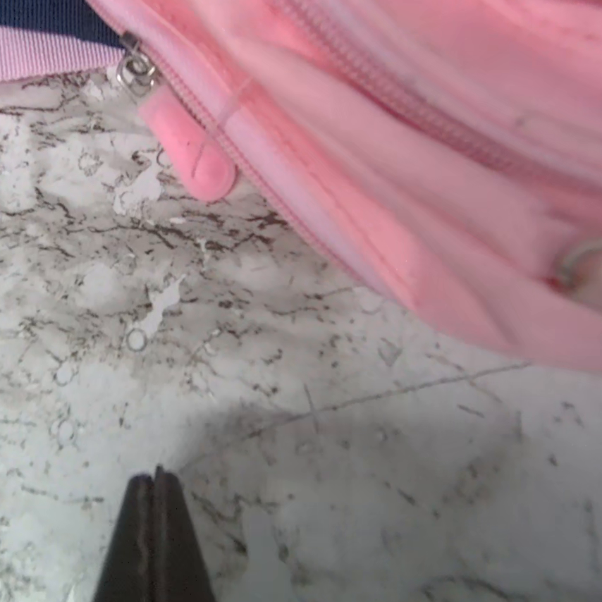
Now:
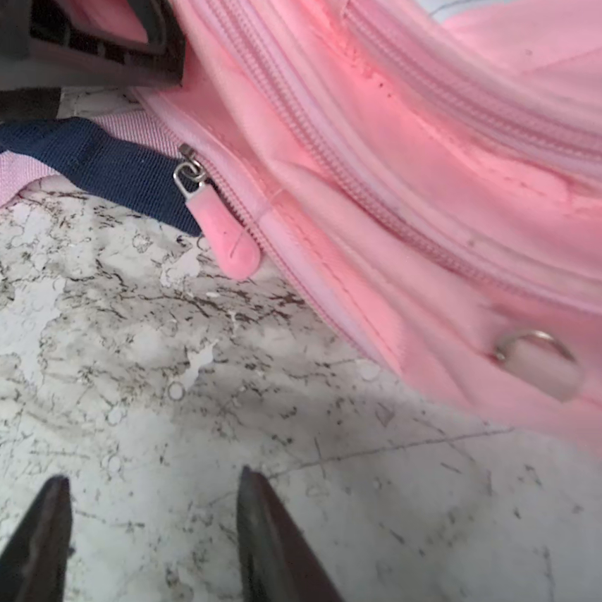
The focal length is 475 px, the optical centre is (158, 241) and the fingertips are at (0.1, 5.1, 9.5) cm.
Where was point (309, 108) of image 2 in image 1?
out of view
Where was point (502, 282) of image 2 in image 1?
[560, 175]
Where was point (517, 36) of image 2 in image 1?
out of view
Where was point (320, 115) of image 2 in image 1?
out of view
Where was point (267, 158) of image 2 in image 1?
[228, 37]
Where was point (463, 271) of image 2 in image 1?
[504, 164]
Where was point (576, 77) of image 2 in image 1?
out of view
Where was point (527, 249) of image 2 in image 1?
[599, 125]
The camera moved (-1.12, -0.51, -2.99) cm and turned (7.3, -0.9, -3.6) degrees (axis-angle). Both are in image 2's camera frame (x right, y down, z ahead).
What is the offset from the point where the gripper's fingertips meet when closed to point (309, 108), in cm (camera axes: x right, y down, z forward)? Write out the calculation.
Same point in image 1: out of view, so can't triangulate
Estimated depth ~ 11.1 cm
Right of the camera ~ 3.5 cm
Down from the camera ~ -2.9 cm
Offset = (right, down, depth) - fingertips = (3.5, -2.9, 11.1) - (0.1, 5.1, 9.5) = (3.4, -8.0, 1.6) cm
Between the fingers? no
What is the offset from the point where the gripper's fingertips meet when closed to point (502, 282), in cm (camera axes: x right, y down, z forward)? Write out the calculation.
Same point in image 1: (560, 175)
Lens distortion: small
With the camera's turn undone = (560, 175) rotated by (-7.3, 0.9, 3.6) degrees = (572, 261)
Shift in x = 572 - 502 = 70 px
Pixels from centre = 572 - 158 = 414 px
Depth = (focal length * move right - pixels from centre * move ahead) / shift = (475 * (-1.12) - 414 * (-2.99)) / 70 = (-532 - (-1237.86)) / 70 = 705.86 / 70 = 10.1 cm
Right of the camera = (x - centre x) * depth / focal length = (502 - 158) * 10.1 / 475 = 7.3 cm
Down from the camera = (y - centre y) * depth / focal length = (282 - 241) * 10.1 / 475 = 0.9 cm
Offset = (right, down, depth) - fingertips = (7.3, 0.9, 10.1) - (0.1, 5.1, 9.5) = (7.2, -4.2, 0.6) cm
Between the fingers? no
